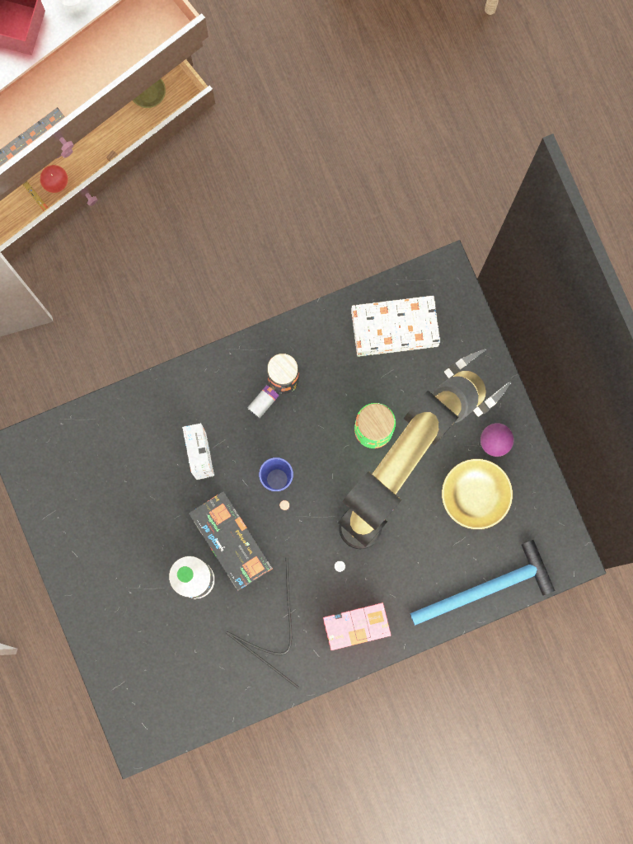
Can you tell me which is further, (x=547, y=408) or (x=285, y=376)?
(x=547, y=408)

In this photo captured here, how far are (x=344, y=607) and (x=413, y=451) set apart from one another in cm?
72.2

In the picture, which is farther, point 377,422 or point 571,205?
point 377,422

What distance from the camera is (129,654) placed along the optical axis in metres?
3.568

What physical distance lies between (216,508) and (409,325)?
0.531m

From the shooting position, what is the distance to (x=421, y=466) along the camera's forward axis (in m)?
3.614

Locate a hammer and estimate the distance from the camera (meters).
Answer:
(492, 586), 3.561 meters

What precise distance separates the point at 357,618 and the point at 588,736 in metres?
1.020

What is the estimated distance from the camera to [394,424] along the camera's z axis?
350.6 centimetres

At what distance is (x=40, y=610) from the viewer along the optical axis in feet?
14.075

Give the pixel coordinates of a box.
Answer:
(356, 626)

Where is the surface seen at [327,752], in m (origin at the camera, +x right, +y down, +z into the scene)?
(0.026, 0.785, 4.252)

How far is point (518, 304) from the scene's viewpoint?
12.953 feet

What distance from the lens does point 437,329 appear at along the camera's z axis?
3.589m

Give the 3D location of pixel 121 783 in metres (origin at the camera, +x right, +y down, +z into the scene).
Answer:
(-0.462, 0.856, 4.242)

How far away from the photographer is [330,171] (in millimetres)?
4420

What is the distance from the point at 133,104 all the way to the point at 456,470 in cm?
142.1

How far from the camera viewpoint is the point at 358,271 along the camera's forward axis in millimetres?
4391

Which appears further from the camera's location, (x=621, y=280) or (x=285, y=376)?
(x=621, y=280)
